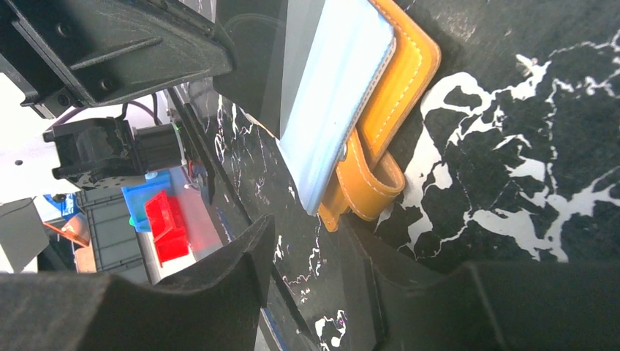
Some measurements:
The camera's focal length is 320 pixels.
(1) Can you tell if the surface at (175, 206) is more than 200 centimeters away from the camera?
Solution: no
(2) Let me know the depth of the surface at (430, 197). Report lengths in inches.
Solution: approx. 4.1 inches
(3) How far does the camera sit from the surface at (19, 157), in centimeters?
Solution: approx. 34.6 centimeters
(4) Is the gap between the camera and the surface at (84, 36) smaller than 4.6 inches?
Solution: no
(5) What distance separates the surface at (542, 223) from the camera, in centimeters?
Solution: approx. 7.7 centimeters
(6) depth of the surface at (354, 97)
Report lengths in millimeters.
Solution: approx. 104 millimeters
